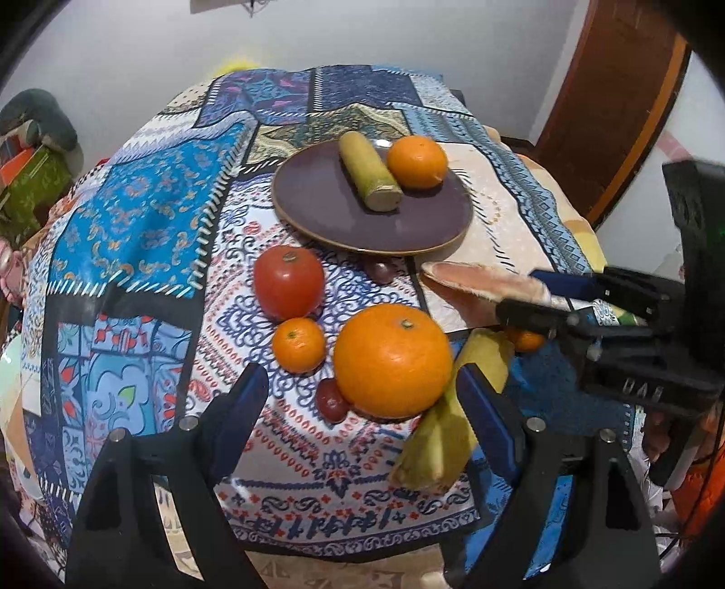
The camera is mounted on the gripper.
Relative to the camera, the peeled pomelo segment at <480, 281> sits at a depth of 18cm.
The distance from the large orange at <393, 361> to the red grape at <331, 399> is 5cm.
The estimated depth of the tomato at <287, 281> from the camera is 16cm.
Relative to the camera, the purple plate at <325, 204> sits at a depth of 24cm.
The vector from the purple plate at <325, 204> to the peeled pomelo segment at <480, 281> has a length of 15cm.
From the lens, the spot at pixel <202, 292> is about 19cm away.
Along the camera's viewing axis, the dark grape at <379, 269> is 21cm out.
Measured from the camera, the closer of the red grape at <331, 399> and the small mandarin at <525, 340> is the red grape.
